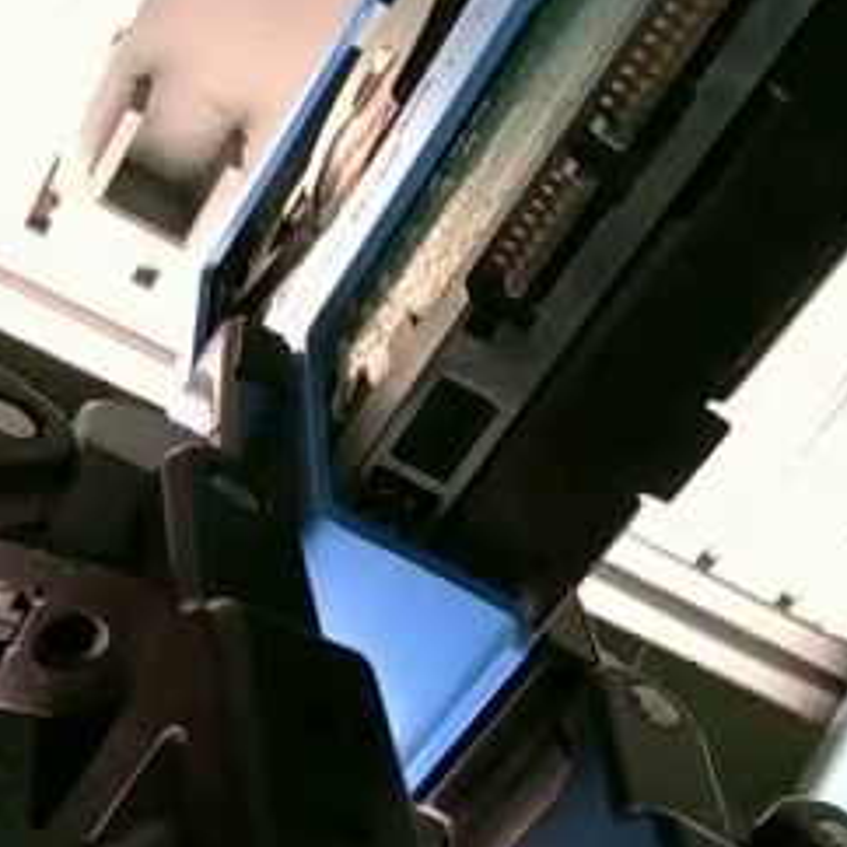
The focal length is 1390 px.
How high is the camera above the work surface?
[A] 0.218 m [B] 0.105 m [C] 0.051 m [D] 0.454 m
[D] 0.454 m
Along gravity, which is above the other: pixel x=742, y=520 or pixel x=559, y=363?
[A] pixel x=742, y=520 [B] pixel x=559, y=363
[B] pixel x=559, y=363
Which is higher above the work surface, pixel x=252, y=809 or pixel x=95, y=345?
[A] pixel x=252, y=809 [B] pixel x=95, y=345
[A] pixel x=252, y=809
